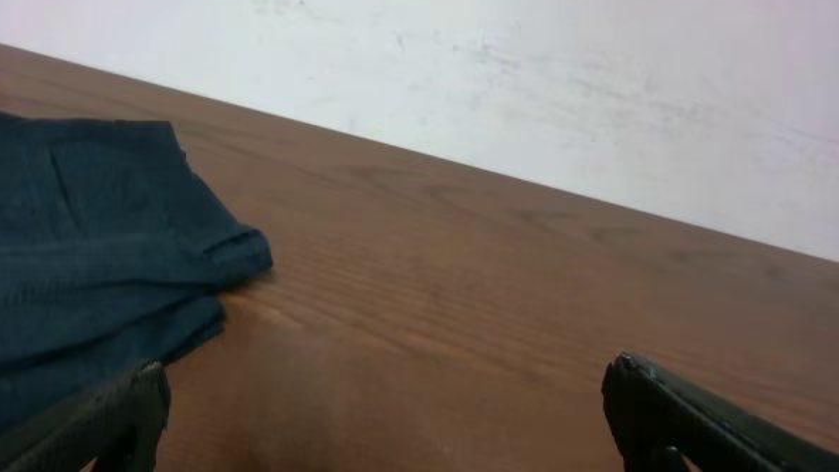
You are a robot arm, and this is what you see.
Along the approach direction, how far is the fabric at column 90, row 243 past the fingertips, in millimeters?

165 mm.

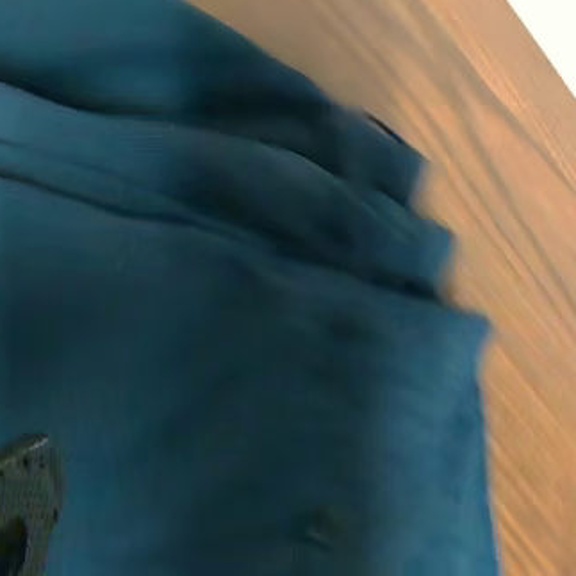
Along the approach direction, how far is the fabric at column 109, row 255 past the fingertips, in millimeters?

152 mm.

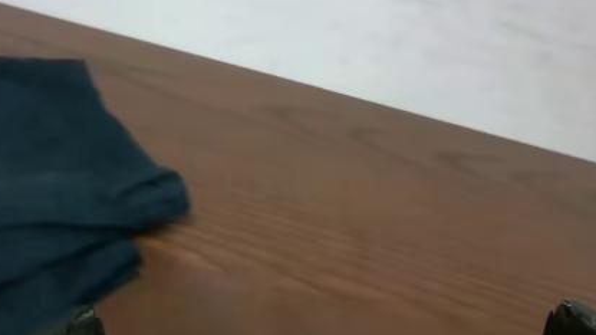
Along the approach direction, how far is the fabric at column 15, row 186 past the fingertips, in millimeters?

164 mm.

